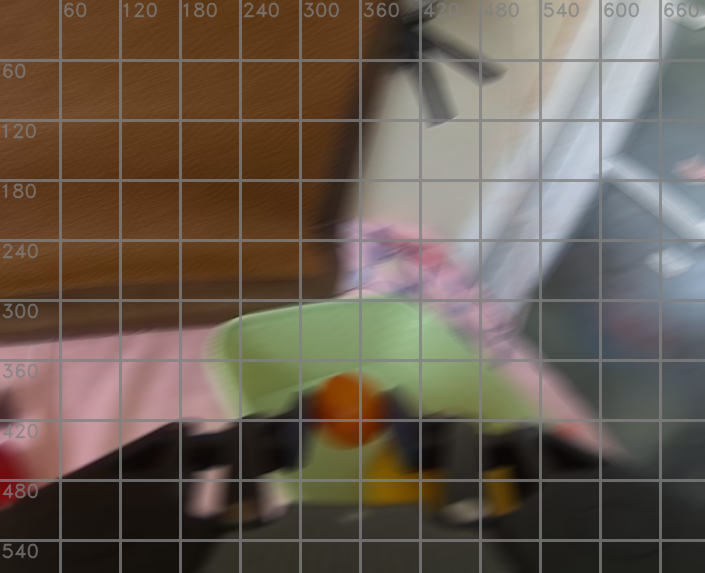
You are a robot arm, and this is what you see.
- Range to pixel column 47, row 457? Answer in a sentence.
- The range from the camera to pixel column 47, row 457 is 12.2cm.
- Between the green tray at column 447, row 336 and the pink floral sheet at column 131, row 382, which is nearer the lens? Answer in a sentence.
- Of the pink floral sheet at column 131, row 382 and the green tray at column 447, row 336, the lower depth value goes to the pink floral sheet.
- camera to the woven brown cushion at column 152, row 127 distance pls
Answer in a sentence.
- The distance from the camera to the woven brown cushion at column 152, row 127 is 22.6cm.
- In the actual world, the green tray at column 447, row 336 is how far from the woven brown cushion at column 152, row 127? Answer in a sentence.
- The estimated distance from the woven brown cushion at column 152, row 127 to the green tray at column 447, row 336 is 26.0cm.
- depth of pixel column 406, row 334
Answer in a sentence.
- Measured from the camera, pixel column 406, row 334 is 27.5cm away.
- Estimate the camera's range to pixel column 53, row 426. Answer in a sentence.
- Pixel column 53, row 426 lies at roughly 13.8cm from the camera.
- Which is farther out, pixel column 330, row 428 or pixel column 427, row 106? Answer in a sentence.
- In this photo, of pixel column 330, row 428 and pixel column 427, row 106, the more distant one is pixel column 427, row 106.
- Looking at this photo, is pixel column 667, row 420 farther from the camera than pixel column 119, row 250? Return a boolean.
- true
